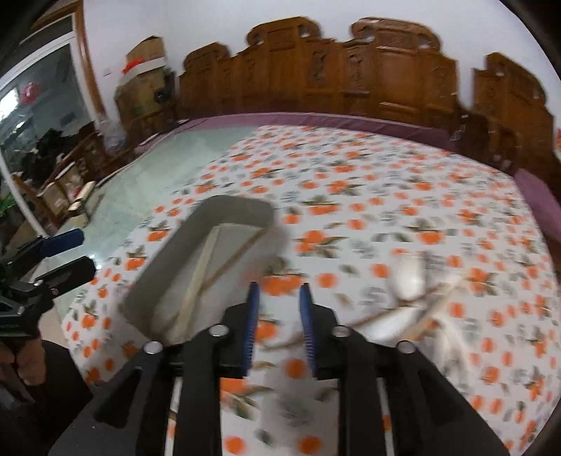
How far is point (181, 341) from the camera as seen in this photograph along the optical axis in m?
0.208

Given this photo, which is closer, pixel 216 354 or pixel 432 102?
pixel 216 354

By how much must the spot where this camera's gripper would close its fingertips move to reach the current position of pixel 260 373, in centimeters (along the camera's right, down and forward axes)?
(-1.9, 9.6, 4.9)

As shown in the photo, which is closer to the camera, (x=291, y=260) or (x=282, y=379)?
(x=282, y=379)

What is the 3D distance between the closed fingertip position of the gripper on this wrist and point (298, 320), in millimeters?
101

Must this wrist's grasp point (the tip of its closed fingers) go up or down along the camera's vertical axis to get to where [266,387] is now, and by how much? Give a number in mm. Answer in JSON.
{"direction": "down", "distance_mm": 105}

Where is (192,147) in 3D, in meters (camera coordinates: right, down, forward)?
(-0.300, -0.310, 0.661)

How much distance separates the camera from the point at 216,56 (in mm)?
1171

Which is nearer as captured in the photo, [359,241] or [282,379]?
[282,379]

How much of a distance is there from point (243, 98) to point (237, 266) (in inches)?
57.12

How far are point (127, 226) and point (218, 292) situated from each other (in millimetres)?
318

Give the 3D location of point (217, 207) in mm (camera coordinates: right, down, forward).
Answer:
(-92, -44, 309)

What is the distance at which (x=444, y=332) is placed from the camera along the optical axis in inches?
6.13

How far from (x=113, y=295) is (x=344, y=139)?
0.616 m

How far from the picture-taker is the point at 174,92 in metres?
1.510

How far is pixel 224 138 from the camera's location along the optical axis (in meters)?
0.647

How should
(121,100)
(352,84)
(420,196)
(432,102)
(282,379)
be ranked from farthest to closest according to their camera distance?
(121,100) > (352,84) > (432,102) > (420,196) > (282,379)

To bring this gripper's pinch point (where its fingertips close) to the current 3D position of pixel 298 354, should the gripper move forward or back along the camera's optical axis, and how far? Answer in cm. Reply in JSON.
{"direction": "forward", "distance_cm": 5.9}

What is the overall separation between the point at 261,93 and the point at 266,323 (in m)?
1.449

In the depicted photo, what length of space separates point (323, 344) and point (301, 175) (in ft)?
1.214

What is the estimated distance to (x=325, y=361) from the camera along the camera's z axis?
0.065m

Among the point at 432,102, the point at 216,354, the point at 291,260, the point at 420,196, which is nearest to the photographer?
the point at 216,354

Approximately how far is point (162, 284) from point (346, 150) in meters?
0.463

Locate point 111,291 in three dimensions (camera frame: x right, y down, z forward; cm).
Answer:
(-27.6, 9.0, 26.8)

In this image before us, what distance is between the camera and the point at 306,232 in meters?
0.299

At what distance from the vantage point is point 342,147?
48.0 centimetres

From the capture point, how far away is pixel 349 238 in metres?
0.280
